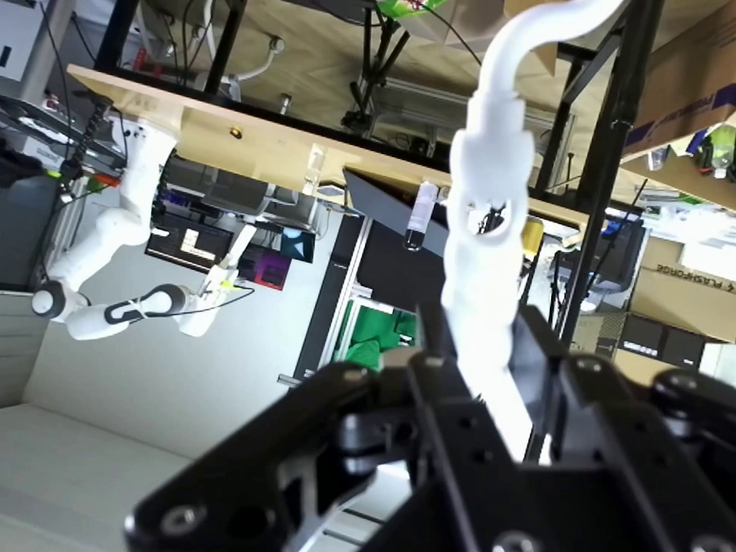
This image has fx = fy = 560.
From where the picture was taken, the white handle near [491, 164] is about 0.16 meters away.
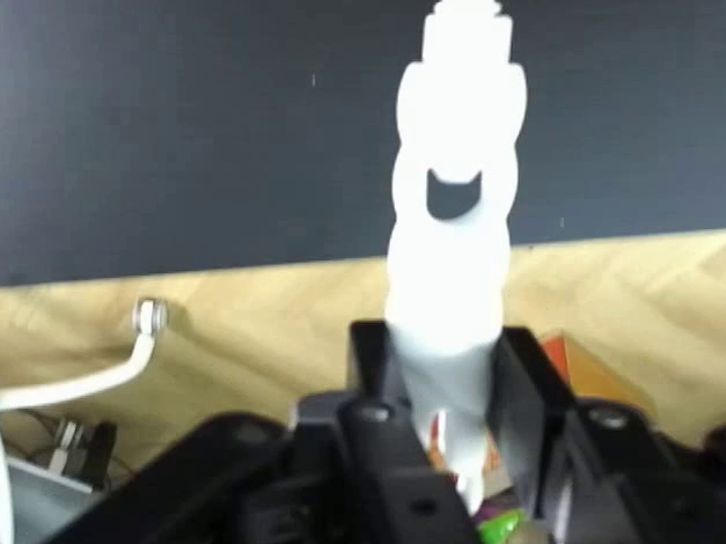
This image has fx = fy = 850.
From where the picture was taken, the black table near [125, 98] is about 0.44 meters away.
